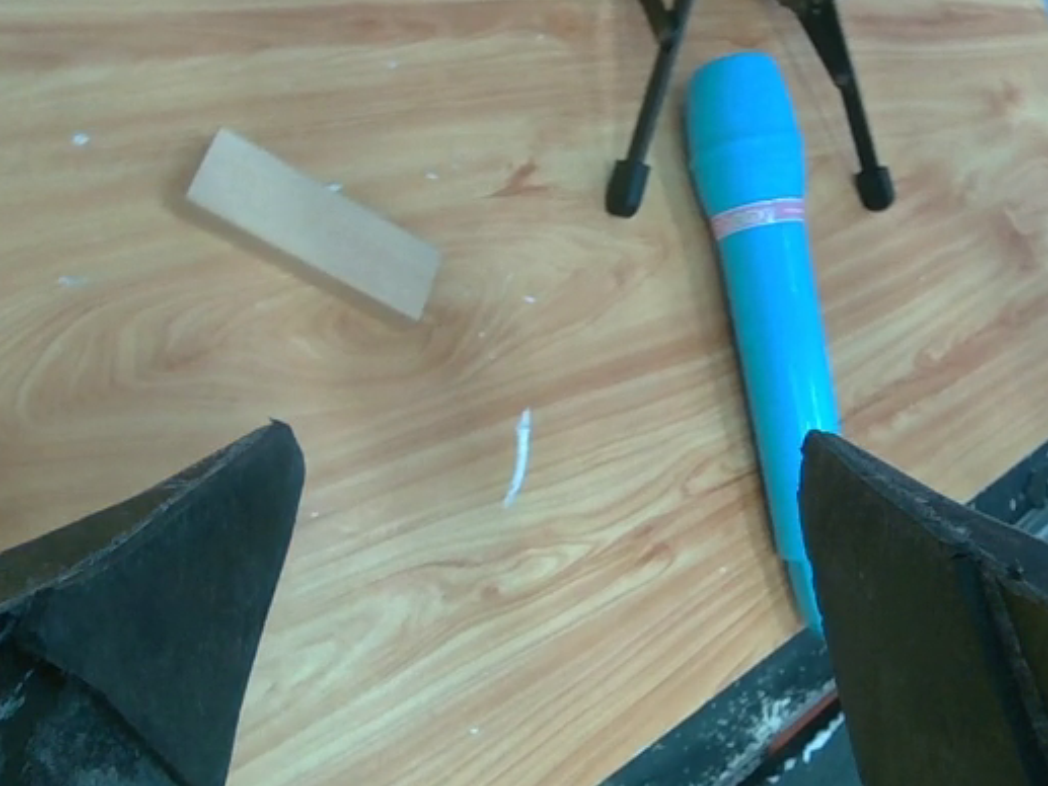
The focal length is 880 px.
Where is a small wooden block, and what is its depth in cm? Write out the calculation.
Position in the image: (254, 189)
Edges: (202, 162), (429, 289)
Size in the image = sqrt((429 - 202)^2 + (289 - 162)^2) = 260 px
Actual size ≈ 7.4 cm
Depth = focal length * actual size / size in the image = 880 * 7.4 / 260 = 25.0 cm
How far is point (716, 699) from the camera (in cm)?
32.6
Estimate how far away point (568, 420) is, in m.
0.310
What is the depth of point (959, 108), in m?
0.521
